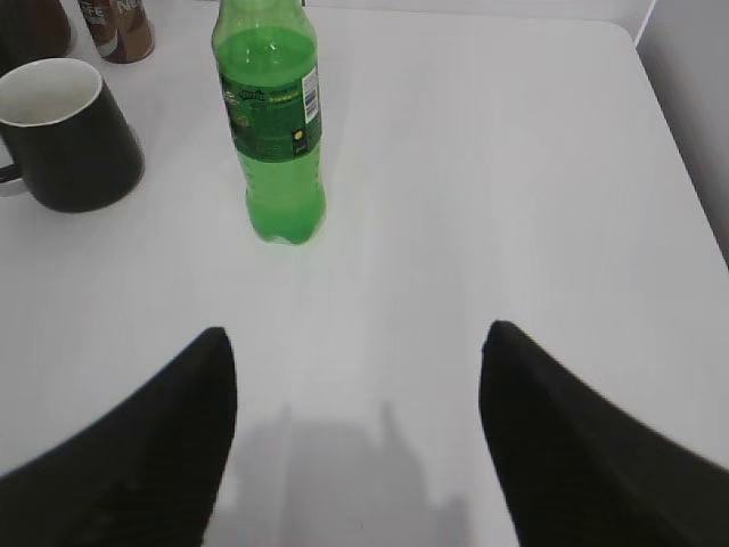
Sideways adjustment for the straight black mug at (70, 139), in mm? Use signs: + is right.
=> -189
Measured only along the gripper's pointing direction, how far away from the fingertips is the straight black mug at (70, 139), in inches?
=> 11.0
